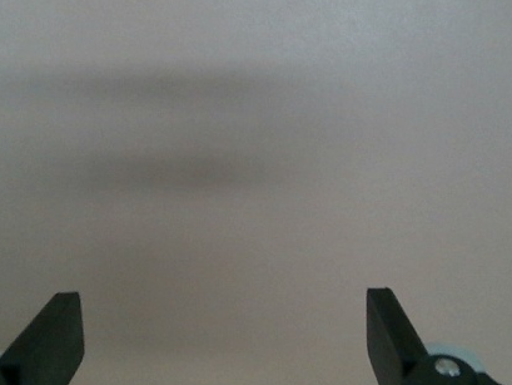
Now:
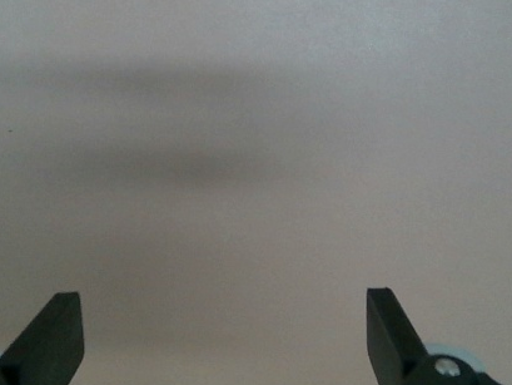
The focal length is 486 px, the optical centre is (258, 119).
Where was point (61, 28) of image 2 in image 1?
[38, 31]
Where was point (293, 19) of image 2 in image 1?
[268, 15]
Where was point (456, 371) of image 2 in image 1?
on the gripper
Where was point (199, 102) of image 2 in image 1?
[178, 100]
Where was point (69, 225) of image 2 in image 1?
[53, 227]
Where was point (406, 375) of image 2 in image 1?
on the gripper
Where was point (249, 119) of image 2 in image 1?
[228, 116]
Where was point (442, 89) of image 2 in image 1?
[419, 79]
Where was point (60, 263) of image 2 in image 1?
[46, 266]
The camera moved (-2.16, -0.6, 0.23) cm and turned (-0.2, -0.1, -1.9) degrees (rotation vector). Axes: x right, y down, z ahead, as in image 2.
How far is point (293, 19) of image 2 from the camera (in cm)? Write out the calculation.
Same point in image 1: (268, 15)
Lens distortion: small
With the camera's turn undone = (268, 15) rotated by (0.2, 0.1, 1.9) degrees = (272, 14)
Disparity in x = 272 − 293 = -21 px
Pixels from centre = 272 − 258 = 14 px
Depth = (focal length × move right − pixels from centre × move ahead) ÷ disparity = (486 × (-2.16) − 14 × 0.23) ÷ (-21) = (-1049.76 − 3.22) ÷ (-21) = -1052.98 ÷ (-21) = 50.1 cm
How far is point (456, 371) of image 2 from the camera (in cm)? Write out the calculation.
Same point in image 1: it moves with the camera, so can't triangulate
Estimated depth ≈ 10.1 cm
